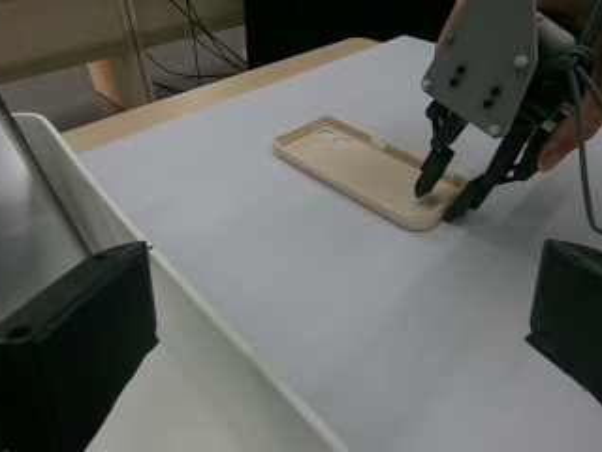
[request] How far back is pixel column 480, row 319 relative to pixel column 196, row 362, as seen by the camera?
A) 34 mm
B) 55 mm
C) 90 mm
D) 145 mm
[reply] B
[request] What's the z-distance of pixel column 580, row 46 from the camera?
A) 100 mm
B) 340 mm
C) 184 mm
[reply] C
[request] From where this photo was taken, how far away is pixel column 523, row 366?
A) 145 mm
B) 222 mm
[reply] B
[request] Of pixel column 339, row 283 and pixel column 307, row 430, which one is farther from the camera?
A) pixel column 339, row 283
B) pixel column 307, row 430
[reply] A
[request] Depth reading at pixel column 597, row 266?
A) 47 mm
B) 114 mm
C) 30 mm
D) 73 mm
[reply] D
[request] I want to know how far pixel column 523, row 366 is from pixel column 339, row 283.
A) 115 mm
B) 244 mm
[reply] A
[request] Pixel column 597, row 266 to pixel column 580, row 46, how far?
A) 903 mm
B) 287 mm
C) 162 mm
D) 509 mm
[reply] C
